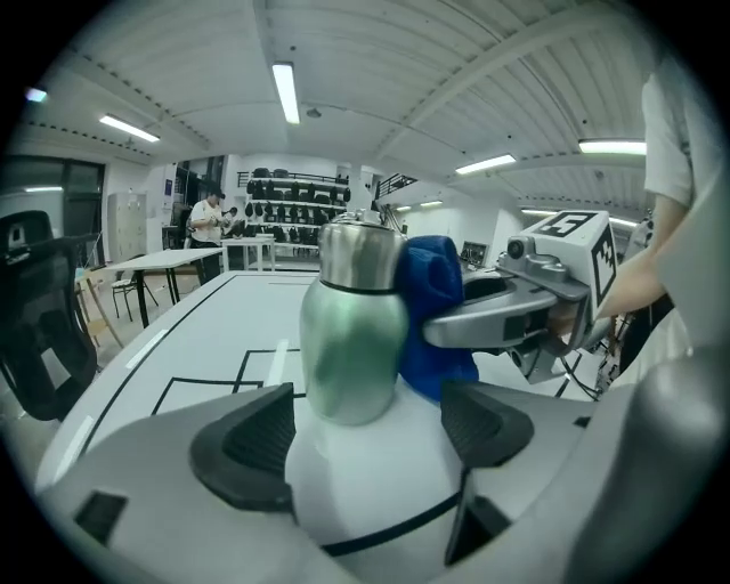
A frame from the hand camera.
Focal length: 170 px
I want to know how far the container at pixel [351, 332] is from the surface at [353, 180]. -> 4.09 metres.
Is the surface at [301, 276] farther from the camera than the container at pixel [351, 332], or is it the other way around? -> The surface at [301, 276].
Determine whether the surface at [353, 180] is located at a distance greater than 5 metres from the camera. Yes or no? -> No.
